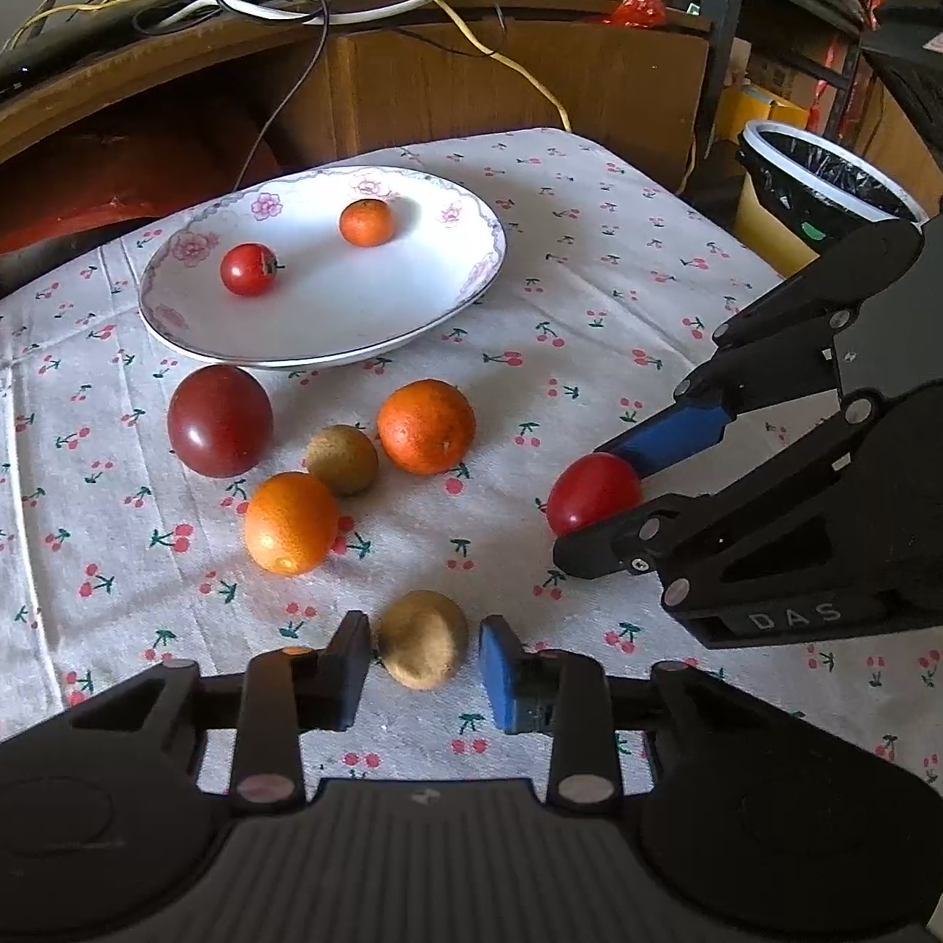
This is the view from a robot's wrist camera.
The small tan round fruit at (422, 634) measures 2.7 cm across.
The scene depth at the small tan round fruit at (422, 634) is 15.0 cm.
